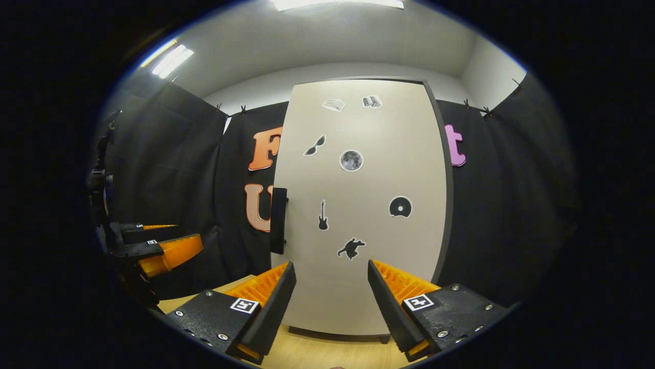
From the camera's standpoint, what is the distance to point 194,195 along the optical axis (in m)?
0.89

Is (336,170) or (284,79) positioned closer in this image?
(336,170)

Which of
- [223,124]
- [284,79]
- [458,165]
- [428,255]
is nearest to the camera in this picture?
[428,255]

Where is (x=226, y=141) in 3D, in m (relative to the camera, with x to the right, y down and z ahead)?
(-0.739, -0.385, 0.976)

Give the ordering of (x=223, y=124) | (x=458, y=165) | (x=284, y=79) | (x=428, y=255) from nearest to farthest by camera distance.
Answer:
(x=428, y=255)
(x=458, y=165)
(x=223, y=124)
(x=284, y=79)

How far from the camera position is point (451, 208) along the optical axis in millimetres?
259

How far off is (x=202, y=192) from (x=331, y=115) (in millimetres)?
1066

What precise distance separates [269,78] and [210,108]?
0.95m

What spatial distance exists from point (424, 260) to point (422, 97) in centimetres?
42.4

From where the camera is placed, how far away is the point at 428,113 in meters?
0.29

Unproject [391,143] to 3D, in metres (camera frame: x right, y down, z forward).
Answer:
(0.128, -0.105, 0.305)

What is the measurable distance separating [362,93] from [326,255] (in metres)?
0.43

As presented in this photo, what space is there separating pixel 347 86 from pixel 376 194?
31.5 cm

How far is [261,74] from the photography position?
1460mm

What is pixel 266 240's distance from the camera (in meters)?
0.87

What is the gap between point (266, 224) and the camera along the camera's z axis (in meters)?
0.85

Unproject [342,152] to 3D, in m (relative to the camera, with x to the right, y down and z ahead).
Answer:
(0.029, -0.081, 0.320)

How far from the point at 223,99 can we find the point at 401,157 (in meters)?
2.16

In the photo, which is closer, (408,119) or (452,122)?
(408,119)

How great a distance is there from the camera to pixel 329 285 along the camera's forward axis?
293 mm

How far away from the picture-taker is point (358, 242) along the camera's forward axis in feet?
0.96

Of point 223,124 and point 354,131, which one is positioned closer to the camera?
point 354,131

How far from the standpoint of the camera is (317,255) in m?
0.30
